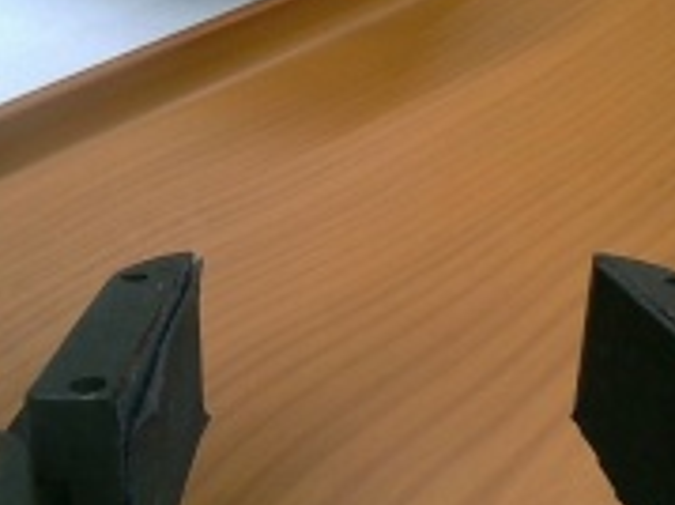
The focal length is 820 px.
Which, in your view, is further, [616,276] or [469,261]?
[469,261]

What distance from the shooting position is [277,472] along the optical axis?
0.491 feet

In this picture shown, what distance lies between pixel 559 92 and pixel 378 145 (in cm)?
5.5

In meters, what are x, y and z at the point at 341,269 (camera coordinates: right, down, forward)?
(0.001, 0.004, 0.171)

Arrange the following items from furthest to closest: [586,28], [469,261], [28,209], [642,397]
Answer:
[586,28] → [469,261] → [28,209] → [642,397]

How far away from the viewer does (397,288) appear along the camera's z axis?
6.82 inches

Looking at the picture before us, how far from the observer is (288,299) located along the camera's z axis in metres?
0.16

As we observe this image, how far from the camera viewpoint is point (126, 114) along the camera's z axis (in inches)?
6.62

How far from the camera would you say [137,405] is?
0.07 metres

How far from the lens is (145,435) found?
0.08 metres

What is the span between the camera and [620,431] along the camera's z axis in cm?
9.5

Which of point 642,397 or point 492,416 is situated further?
point 492,416

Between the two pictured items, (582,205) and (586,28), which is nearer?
(582,205)

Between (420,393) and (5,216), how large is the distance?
8.8 centimetres

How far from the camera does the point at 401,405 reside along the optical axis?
16.3 centimetres

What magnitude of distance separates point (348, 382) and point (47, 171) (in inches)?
2.84

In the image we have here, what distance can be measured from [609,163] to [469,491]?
92 mm

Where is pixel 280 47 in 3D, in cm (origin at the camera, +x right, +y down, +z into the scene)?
(-1.3, -4.6, 18.6)

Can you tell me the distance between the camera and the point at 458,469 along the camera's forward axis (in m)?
0.16

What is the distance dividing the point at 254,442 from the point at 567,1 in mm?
148

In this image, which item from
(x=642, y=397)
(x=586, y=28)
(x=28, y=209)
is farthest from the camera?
(x=586, y=28)

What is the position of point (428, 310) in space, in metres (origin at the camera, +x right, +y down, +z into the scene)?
(0.019, 0.012, 0.173)

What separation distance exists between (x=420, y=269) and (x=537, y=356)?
3.1cm
